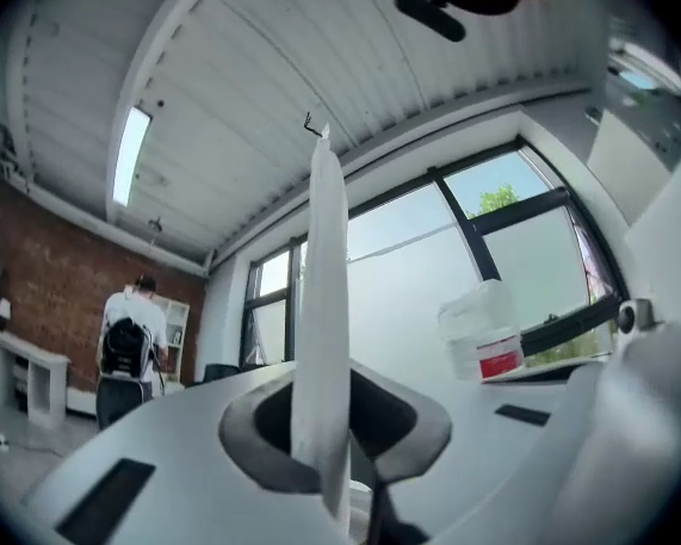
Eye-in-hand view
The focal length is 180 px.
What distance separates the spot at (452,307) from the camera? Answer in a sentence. Looking through the camera, the spot at (452,307) is about 477 millimetres away.
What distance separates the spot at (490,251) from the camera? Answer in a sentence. Looking through the camera, the spot at (490,251) is about 944 millimetres away.
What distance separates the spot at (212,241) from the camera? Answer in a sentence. Looking through the camera, the spot at (212,241) is about 2339 millimetres away.
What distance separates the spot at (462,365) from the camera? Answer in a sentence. Looking through the camera, the spot at (462,365) is about 422 millimetres away.
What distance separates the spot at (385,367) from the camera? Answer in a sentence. Looking through the camera, the spot at (385,367) is about 1119 millimetres away.
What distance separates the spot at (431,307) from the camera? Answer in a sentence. Looking through the camera, the spot at (431,307) is about 1085 millimetres away.
